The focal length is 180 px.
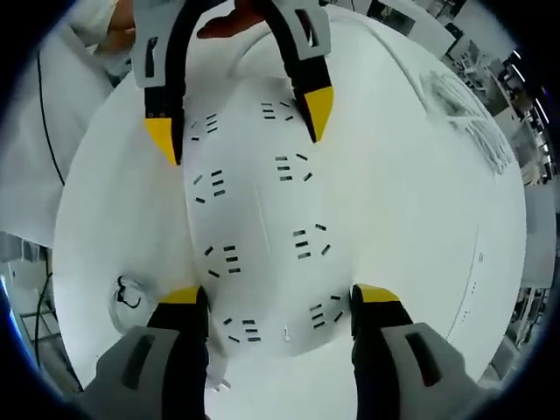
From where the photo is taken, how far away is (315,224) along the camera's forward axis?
0.108 m

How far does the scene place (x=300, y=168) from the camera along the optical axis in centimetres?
11.2

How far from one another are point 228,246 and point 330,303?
0.228 feet

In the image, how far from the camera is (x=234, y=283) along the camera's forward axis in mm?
97

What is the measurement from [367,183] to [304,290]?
10.0cm

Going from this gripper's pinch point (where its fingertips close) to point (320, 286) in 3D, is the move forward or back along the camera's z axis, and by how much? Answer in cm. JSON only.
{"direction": "back", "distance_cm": 2.8}

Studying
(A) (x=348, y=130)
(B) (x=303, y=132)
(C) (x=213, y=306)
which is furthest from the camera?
(A) (x=348, y=130)

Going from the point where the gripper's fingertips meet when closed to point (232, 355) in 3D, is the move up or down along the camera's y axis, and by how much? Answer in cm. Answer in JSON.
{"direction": "down", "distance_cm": 4.3}

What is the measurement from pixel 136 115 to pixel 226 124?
0.458 ft

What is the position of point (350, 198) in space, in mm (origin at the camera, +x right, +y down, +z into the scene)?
(56, -9, 138)

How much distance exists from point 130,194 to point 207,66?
0.168 meters

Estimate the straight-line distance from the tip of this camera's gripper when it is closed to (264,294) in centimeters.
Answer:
3.9

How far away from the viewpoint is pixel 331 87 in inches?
3.88

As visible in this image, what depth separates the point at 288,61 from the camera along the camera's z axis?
0.090 metres

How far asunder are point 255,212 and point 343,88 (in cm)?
16.1

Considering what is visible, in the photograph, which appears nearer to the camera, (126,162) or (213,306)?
(213,306)

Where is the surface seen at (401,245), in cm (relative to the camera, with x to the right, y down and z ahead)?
(10.6, 3.2, 13.3)

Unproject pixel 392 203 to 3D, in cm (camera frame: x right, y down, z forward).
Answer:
(9.8, -0.5, 13.9)

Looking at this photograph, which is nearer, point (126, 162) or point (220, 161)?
point (220, 161)

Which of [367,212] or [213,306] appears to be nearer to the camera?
[213,306]

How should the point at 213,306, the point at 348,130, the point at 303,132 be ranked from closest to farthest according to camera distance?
the point at 213,306 < the point at 303,132 < the point at 348,130

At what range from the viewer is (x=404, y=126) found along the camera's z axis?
0.154 metres

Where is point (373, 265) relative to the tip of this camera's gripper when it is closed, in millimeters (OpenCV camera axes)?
(64, -10, 2)

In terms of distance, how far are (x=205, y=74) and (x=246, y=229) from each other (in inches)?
7.22

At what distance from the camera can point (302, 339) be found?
0.092 metres

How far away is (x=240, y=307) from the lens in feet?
0.308

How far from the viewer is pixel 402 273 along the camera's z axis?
0.424ft
